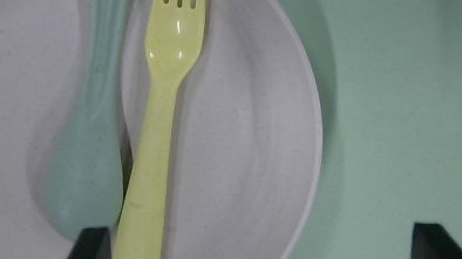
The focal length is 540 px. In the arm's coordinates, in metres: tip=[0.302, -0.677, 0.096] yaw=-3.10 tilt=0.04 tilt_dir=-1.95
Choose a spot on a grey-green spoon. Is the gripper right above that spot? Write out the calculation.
Grey-green spoon: pixel (83, 182)
Spot straight below the gripper: (242, 159)
Offset right in the picture: about -0.073 m
Offset up in the picture: about -0.008 m
Picture right, in the arm's axes = (cos(yaw), sin(yaw)) = (cos(-3.10), sin(-3.10)) = (-0.999, -0.042)
Picture up, in the arm's axes = (-sin(yaw), cos(yaw)) = (0.042, -0.999)
Move = offset right * picture right + offset up * picture up = -0.073 * (-0.999, -0.042) + (-0.008) * (0.042, -0.999) = (0.073, 0.011) m
Goal = tip + move = (0.302, -0.677) + (0.073, 0.011) = (0.375, -0.666) m
Length of the move = sqrt(0.073^2 + 0.011^2) = 0.074 m
Lined up (within 0.02 m)? 0.074 >= 0.02, so no
